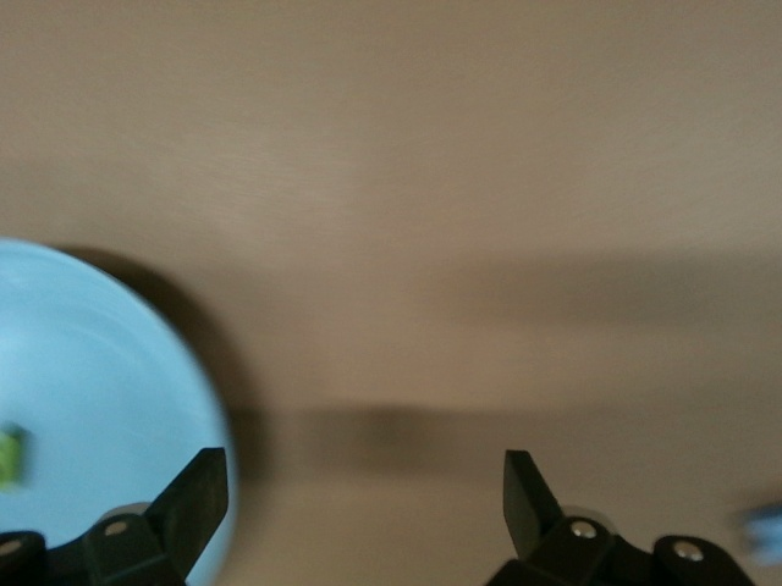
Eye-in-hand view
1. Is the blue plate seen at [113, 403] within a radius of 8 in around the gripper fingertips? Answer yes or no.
yes
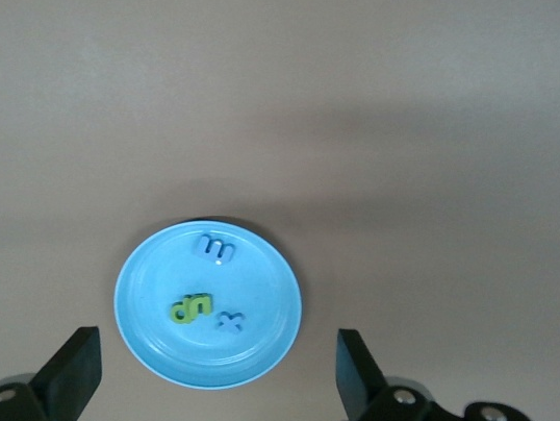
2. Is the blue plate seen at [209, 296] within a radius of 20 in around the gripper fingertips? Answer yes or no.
yes
